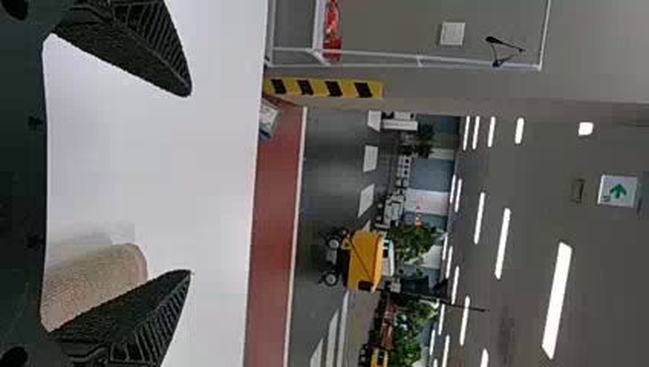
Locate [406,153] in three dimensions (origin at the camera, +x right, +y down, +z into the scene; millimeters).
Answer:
(3371, -1178, 13699)

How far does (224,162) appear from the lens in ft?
1.491

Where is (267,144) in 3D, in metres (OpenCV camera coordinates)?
(-0.457, -0.299, 2.634)

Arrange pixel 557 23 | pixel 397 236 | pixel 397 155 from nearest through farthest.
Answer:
pixel 557 23
pixel 397 236
pixel 397 155

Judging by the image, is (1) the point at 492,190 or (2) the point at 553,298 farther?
(1) the point at 492,190

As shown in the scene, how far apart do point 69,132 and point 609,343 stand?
3.645 m

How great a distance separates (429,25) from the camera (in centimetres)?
188.5

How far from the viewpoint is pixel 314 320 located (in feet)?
14.572

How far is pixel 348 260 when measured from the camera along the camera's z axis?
4456mm

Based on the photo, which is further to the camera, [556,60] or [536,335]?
[536,335]

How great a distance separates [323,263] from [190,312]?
4296 millimetres

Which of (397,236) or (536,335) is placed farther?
(397,236)

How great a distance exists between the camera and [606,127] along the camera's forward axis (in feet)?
9.938

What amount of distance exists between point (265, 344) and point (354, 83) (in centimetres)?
249.1

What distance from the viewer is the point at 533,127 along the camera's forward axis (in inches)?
199.44

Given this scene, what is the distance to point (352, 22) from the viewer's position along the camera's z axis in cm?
201.1

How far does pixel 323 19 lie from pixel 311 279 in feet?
10.323

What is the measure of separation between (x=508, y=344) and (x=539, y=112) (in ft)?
14.163

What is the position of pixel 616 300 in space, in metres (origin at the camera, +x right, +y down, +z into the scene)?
(2.296, 0.934, 2.588)

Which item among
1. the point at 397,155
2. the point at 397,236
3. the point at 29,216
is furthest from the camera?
the point at 397,155

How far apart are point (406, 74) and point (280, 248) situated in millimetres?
2016

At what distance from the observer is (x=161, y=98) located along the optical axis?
1.099ft

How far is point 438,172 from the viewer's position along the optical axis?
13.718 metres
